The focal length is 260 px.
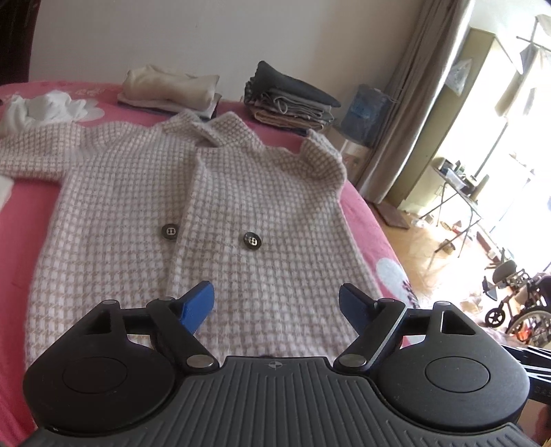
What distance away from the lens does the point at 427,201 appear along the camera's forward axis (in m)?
1.817

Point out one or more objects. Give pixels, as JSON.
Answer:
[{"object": "wheelchair", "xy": [517, 303]}, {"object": "crumpled white garment", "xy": [45, 110]}, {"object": "pink bed", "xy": [31, 213]}]

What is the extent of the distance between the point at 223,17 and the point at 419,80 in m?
1.228

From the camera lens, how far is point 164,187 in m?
0.361

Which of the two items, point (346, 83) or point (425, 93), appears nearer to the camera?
point (425, 93)

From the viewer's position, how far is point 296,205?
433 mm

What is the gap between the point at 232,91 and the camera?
4.729 ft

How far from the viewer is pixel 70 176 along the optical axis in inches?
10.76

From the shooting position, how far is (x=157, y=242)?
0.953ft

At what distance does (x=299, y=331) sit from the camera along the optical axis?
26.7 centimetres

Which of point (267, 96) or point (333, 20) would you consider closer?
point (267, 96)

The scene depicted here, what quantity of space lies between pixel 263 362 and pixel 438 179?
6.786 ft

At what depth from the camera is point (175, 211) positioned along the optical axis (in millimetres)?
337

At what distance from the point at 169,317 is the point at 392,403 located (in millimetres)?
74

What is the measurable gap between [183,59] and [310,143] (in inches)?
49.54

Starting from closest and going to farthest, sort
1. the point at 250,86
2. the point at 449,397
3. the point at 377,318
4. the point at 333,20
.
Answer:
the point at 449,397, the point at 377,318, the point at 250,86, the point at 333,20

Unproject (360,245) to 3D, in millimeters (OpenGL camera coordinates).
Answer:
(147, -35, -429)

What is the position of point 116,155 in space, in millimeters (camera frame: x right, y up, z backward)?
(-268, 117, -361)
